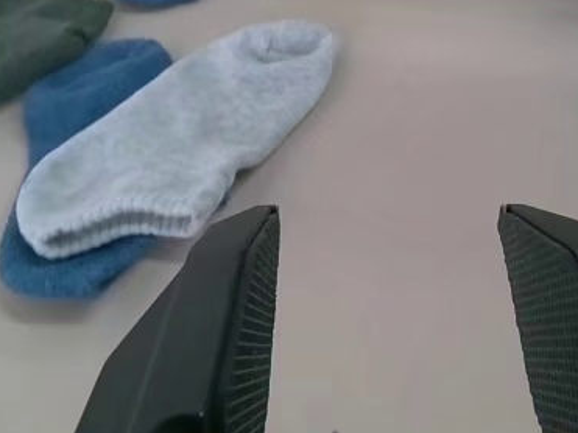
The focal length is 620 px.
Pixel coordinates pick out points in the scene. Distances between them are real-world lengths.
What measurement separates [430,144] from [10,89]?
21.8 cm

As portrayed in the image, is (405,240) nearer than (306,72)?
Yes

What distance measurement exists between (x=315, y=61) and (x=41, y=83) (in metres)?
0.14

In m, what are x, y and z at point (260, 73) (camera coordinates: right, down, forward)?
(-0.014, -0.071, 0.303)

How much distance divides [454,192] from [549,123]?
0.217 feet

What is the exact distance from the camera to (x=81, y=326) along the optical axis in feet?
0.77

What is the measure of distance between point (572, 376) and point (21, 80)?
0.32 meters

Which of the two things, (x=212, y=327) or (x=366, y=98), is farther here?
(x=366, y=98)

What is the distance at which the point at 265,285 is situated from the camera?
0.09 meters

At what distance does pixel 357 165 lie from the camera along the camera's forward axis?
0.895 feet

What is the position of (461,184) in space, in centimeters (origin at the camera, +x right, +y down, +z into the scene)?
(7.5, -1.4, 25.9)

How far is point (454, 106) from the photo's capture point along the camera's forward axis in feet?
0.95

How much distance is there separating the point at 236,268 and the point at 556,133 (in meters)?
0.24

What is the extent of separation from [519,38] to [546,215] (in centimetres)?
26.3

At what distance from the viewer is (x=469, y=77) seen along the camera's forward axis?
0.30 meters

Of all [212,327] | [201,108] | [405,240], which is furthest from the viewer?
[201,108]

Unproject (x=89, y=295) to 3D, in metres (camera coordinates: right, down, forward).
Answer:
(-0.075, 0.030, 0.241)

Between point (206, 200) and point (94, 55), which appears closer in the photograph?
point (206, 200)

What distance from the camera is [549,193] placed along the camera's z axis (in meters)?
0.25

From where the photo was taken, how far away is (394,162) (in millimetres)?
272

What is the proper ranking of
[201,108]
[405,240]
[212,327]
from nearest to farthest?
[212,327], [405,240], [201,108]

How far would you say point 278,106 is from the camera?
291 mm

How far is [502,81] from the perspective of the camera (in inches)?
11.79
